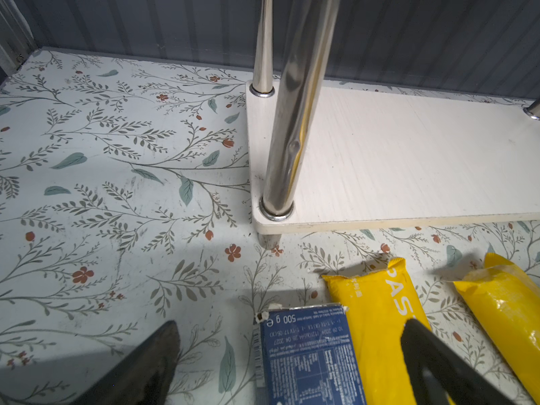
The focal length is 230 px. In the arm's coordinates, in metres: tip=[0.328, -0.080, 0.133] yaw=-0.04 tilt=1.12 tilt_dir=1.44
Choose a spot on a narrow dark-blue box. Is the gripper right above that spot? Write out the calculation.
Narrow dark-blue box: pixel (309, 354)
Going straight down, the gripper lands at: (269, 353)
Error right in the image ≈ 0.030 m
Error up in the image ≈ 0.000 m
Image right, in the arm's axes = (cos(yaw), sin(yaw)) = (cos(-0.04), sin(-0.04)) = (0.999, -0.040)
Image up, in the arm's axes = (-sin(yaw), cos(yaw)) = (0.040, 0.999)
Move = error right * image right + error up * image up = 0.030 * (0.999, -0.040) + 0.000 * (0.040, 0.999) = (0.030, -0.001) m
New position = tip + move = (0.328, -0.080) + (0.030, -0.001) = (0.358, -0.081) m
Distance to move = sqrt(0.030^2 + (-0.001)^2) = 0.030 m
Lined up (within 0.02 m)? 0.030 >= 0.02, so no
